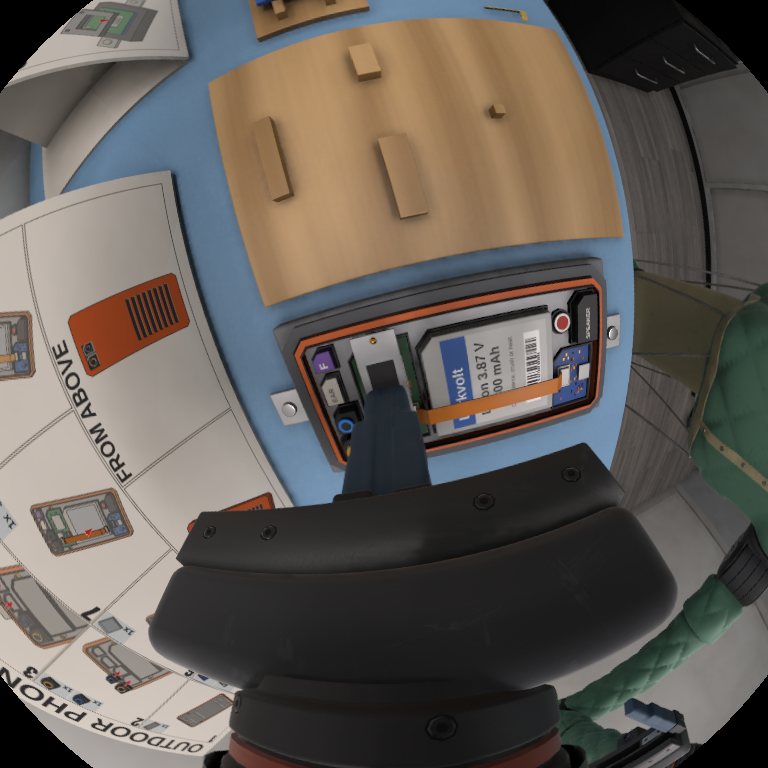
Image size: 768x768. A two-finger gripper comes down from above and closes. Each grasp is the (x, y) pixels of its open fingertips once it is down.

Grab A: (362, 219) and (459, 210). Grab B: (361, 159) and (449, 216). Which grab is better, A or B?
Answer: A

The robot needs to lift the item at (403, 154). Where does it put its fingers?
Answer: [[366, 185], [438, 170]]

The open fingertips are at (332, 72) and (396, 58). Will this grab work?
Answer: Yes

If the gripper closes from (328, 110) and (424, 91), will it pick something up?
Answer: No

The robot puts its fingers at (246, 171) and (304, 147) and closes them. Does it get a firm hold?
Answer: Yes

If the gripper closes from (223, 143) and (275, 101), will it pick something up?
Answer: No

